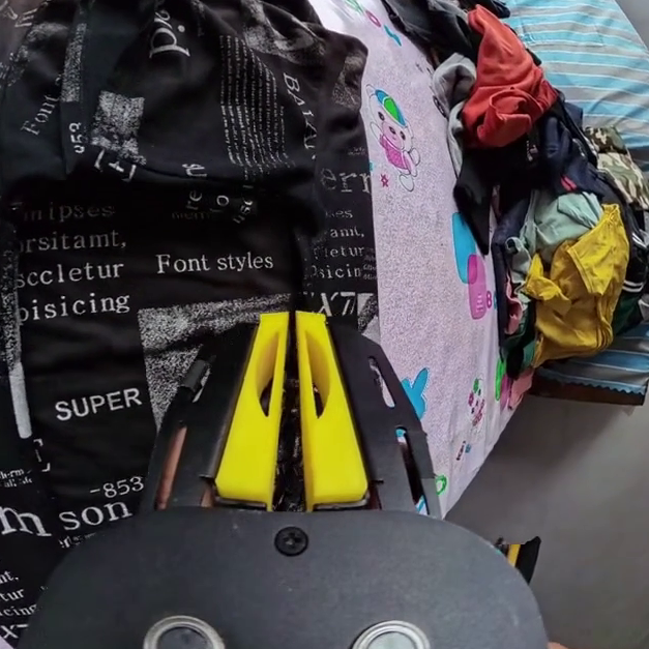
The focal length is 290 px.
camera to the bed at pixel x=424, y=251 distance pls
In centimeters, please.
35.9

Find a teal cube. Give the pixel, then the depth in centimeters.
teal cube not visible

